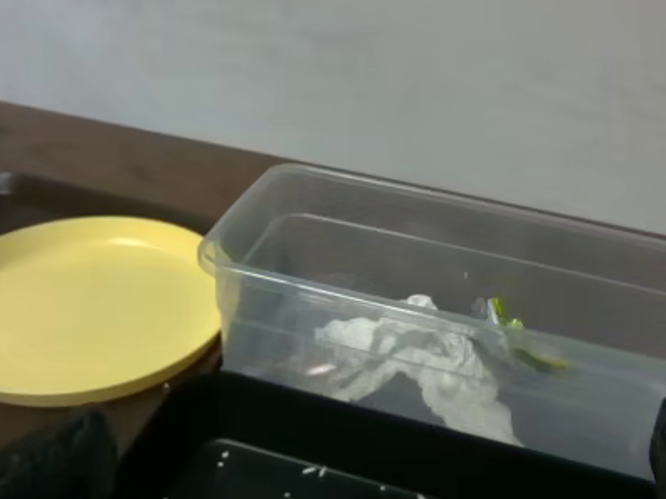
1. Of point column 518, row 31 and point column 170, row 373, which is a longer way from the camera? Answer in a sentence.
Point column 518, row 31 lies farther out.
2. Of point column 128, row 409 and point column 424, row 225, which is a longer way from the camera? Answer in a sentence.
Point column 424, row 225 lies farther out.
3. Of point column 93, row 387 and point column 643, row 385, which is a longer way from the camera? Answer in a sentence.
Point column 93, row 387 lies farther out.
